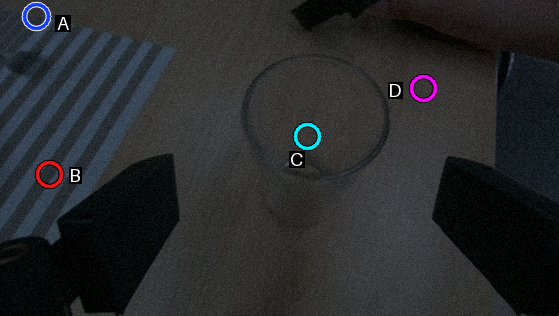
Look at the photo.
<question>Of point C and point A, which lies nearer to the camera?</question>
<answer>point C</answer>
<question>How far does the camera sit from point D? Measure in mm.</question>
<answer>about 260 mm</answer>
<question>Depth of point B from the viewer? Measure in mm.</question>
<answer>about 228 mm</answer>
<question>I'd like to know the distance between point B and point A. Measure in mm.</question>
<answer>about 191 mm</answer>
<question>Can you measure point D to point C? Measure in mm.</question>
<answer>about 136 mm</answer>
